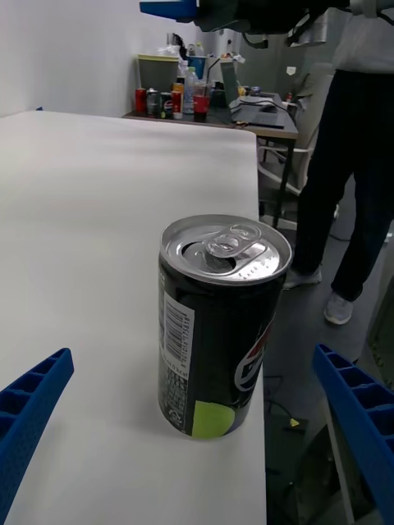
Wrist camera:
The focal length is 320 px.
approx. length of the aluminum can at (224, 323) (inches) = 4
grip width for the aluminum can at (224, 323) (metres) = 0.05
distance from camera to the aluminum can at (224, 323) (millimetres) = 119
